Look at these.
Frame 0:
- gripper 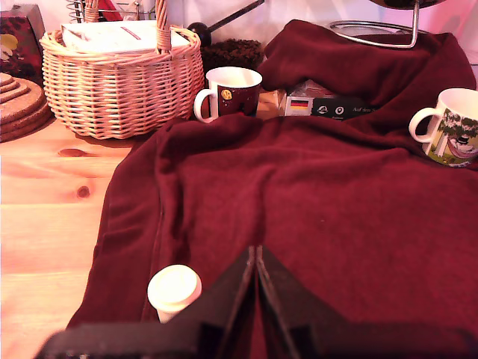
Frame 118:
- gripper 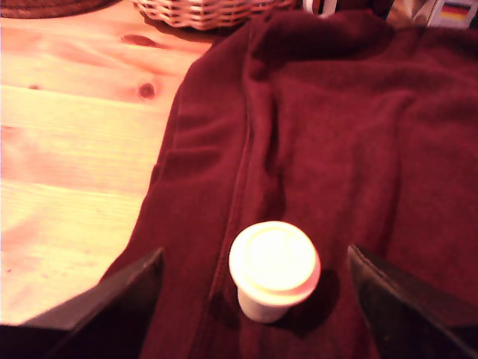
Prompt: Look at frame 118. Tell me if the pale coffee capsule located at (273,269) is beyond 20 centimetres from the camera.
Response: no

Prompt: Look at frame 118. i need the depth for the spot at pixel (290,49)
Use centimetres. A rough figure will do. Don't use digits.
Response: thirty-one centimetres

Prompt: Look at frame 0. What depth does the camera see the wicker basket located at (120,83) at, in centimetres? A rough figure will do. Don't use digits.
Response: forty-two centimetres

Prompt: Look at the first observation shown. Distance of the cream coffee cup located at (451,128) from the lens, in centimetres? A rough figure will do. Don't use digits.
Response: forty-one centimetres

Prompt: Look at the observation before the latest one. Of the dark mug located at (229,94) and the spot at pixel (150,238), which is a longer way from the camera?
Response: the dark mug located at (229,94)

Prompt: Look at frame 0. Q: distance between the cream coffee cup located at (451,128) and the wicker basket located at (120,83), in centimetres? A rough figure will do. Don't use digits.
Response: forty-one centimetres

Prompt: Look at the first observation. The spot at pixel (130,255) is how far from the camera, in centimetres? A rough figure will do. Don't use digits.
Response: twenty-nine centimetres

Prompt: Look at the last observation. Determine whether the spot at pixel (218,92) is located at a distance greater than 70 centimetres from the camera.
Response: no

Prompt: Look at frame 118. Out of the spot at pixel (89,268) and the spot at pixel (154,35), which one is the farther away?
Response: the spot at pixel (154,35)

